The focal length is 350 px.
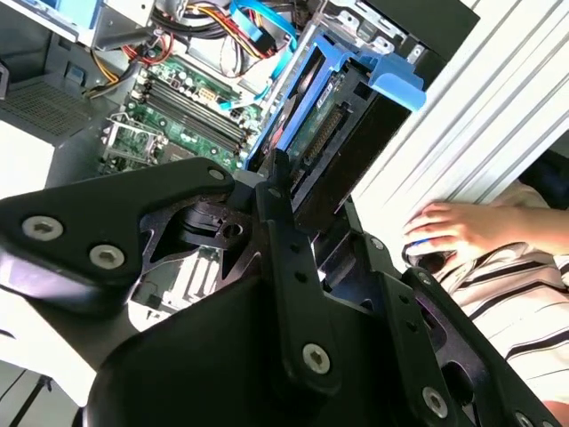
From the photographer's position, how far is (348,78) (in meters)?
0.13

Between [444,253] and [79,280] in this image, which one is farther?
[444,253]

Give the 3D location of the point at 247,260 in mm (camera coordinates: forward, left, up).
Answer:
(102, 10, -14)

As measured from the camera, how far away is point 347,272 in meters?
0.12

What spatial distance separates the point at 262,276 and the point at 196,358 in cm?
2.9

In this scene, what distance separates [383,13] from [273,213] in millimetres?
229

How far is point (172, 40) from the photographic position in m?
0.40

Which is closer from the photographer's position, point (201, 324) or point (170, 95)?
point (201, 324)

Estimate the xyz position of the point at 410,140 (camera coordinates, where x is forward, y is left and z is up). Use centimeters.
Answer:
(48.5, -17.5, 9.8)

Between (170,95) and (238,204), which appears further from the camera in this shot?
(170,95)

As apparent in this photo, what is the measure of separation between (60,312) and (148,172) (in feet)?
0.14

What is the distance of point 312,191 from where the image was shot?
131 mm

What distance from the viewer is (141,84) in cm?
42.6

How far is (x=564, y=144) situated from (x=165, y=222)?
2.788 ft

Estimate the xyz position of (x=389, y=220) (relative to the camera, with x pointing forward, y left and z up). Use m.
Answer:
(0.550, -0.167, -0.013)

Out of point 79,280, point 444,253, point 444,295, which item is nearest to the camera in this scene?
point 79,280

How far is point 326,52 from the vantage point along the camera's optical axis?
0.15 meters

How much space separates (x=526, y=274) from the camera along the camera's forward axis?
0.70 metres

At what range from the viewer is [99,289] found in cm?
6.3

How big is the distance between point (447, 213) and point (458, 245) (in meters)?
0.05

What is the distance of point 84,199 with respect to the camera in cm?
7.7

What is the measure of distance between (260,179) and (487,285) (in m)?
0.77

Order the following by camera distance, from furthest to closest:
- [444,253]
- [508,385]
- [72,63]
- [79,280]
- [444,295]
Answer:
[444,253] > [72,63] > [444,295] > [508,385] > [79,280]
